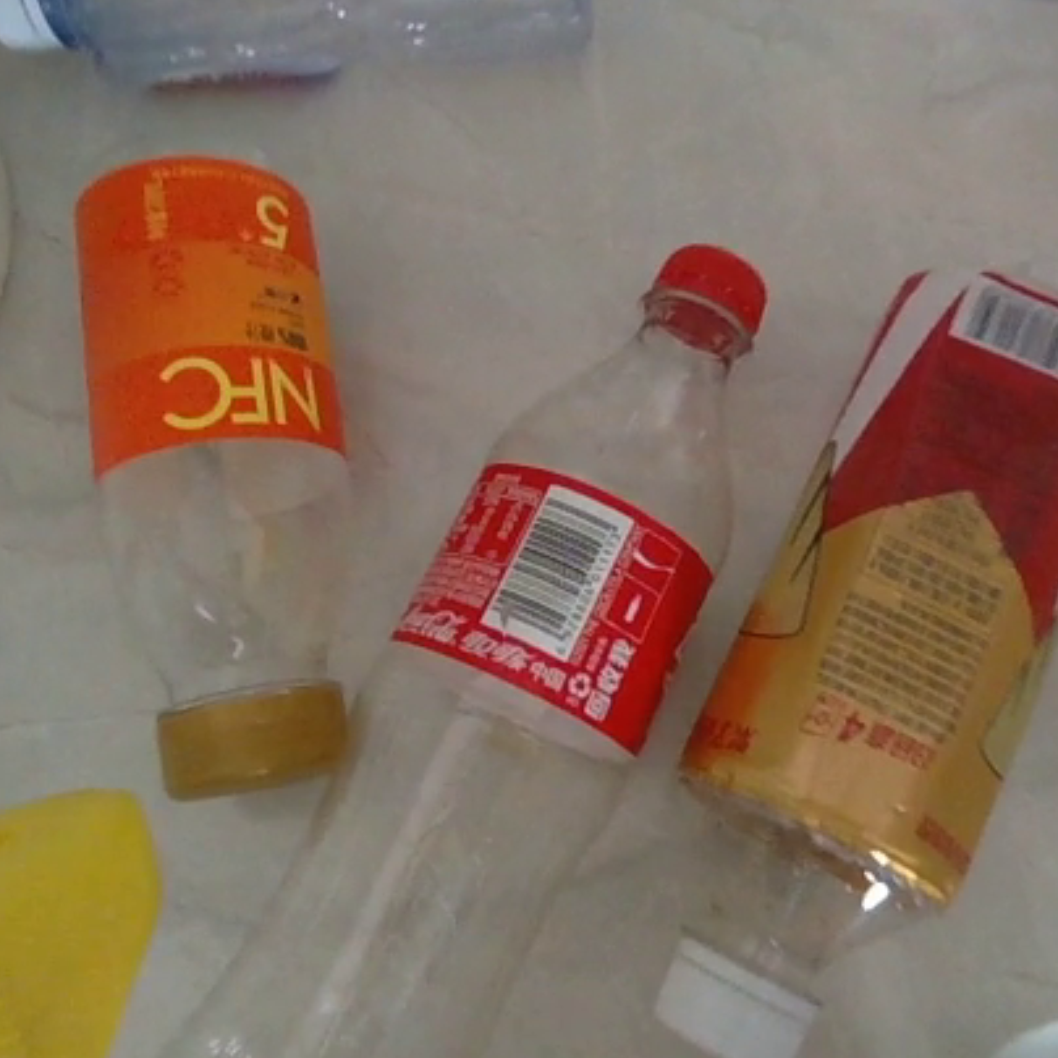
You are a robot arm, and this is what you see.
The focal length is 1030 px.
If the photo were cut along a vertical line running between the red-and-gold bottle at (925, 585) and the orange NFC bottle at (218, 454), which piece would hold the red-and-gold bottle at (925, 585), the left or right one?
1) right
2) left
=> 1)
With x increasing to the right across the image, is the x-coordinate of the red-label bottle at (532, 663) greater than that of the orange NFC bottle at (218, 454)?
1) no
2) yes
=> 2)
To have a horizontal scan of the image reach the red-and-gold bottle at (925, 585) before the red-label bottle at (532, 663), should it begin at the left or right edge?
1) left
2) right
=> 2)
